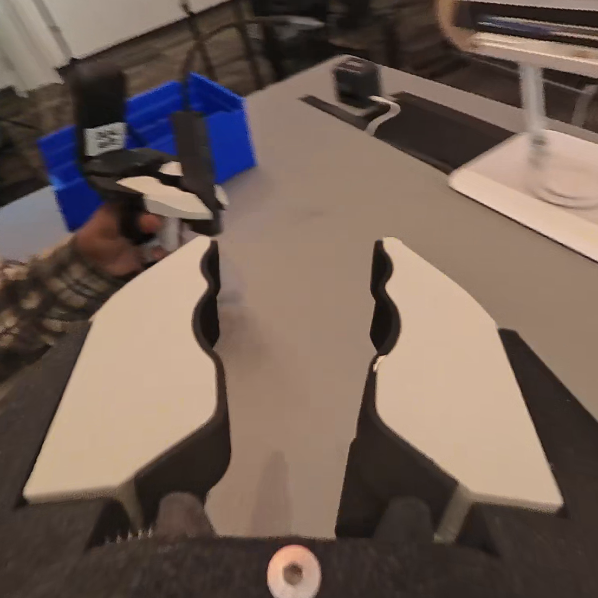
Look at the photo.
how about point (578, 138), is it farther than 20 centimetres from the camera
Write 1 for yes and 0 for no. 1
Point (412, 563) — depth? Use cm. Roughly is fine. Around 5 centimetres.
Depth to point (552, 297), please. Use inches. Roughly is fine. Around 15 inches.
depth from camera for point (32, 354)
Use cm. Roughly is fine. It's about 47 centimetres away.
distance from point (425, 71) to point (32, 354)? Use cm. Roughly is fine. The distance is about 265 centimetres.
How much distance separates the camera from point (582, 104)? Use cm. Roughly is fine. About 188 centimetres.
